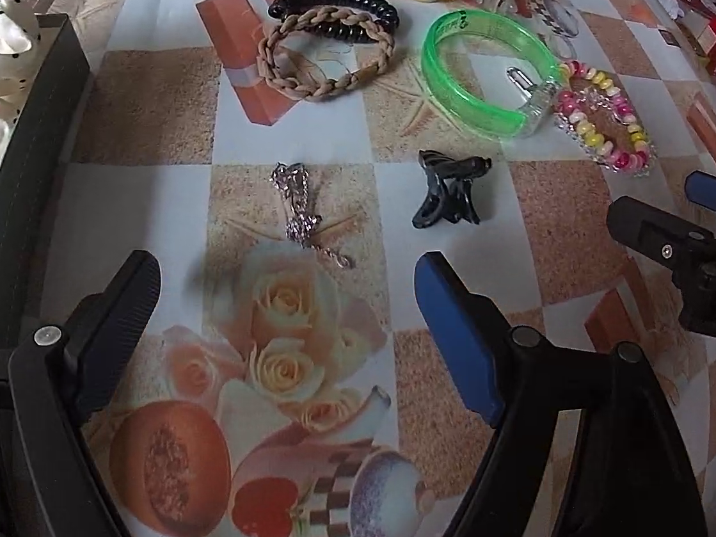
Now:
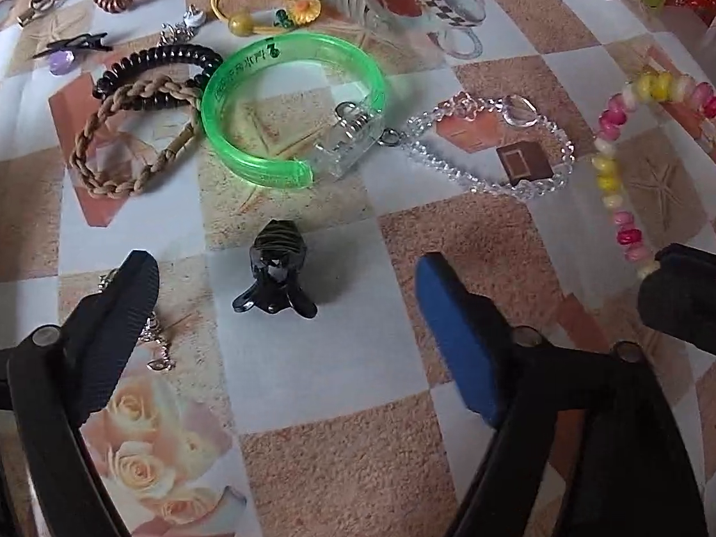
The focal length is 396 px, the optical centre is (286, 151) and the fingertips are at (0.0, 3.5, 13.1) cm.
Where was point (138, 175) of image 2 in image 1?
[321, 86]
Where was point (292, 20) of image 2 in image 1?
out of view
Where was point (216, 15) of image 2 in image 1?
out of view
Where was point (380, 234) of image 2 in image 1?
[510, 175]
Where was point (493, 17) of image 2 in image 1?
[584, 34]
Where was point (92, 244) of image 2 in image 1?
[252, 139]
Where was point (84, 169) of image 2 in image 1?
[274, 69]
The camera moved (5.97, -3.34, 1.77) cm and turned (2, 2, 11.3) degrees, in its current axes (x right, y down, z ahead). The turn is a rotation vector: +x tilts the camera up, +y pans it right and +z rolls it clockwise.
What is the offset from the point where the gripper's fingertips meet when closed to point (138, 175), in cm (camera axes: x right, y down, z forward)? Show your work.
In image 1: (321, 86)
Lens distortion: small
With the camera's turn undone = (321, 86) rotated by (-2, -2, -11.3) degrees = (295, 96)
Parallax in x = 295 - 138 = 157 px
Pixels from centre = 295 - 286 = 9 px
Depth = (focal length * move right - pixels from centre * move ahead) / parallax = (396 * 5.97 - 9 * 1.77) / 157 = (2364.12 - 15.93) / 157 = 2348.19 / 157 = 15.0 cm
Right of the camera ~ -5.9 cm
Down from the camera ~ 1.0 cm
From the fingertips = (right, down, depth) - fingertips = (-5.9, 1.0, 15.0) - (0.0, 3.5, 13.1) = (-5.9, -2.5, 1.9) cm
If I closed now, would that point be between the fingertips? no
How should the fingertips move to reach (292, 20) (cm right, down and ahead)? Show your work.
In image 1: out of view, so can't triangulate
Estimated depth ~ 19.9 cm
Right of the camera ~ 0.3 cm
Down from the camera ~ -6.9 cm
From the fingertips = (right, down, depth) - fingertips = (0.3, -6.9, 19.9) - (0.0, 3.5, 13.1) = (0.3, -10.4, 6.8) cm
If I closed now, would that point be between the fingertips? no
